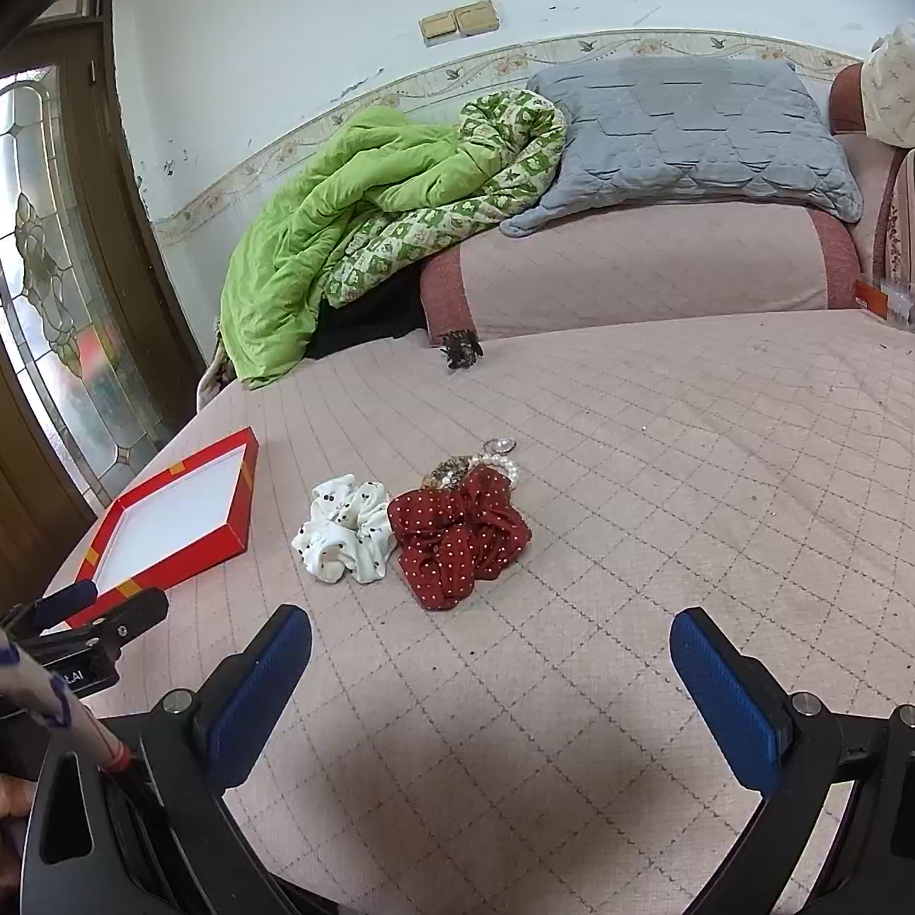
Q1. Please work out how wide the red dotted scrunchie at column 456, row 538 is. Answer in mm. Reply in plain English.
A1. The red dotted scrunchie at column 456, row 538 measures 84 millimeters across.

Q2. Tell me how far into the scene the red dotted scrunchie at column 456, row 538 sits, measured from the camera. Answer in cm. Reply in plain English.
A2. Seen from the camera, the red dotted scrunchie at column 456, row 538 lies at a depth of 26.5 centimeters.

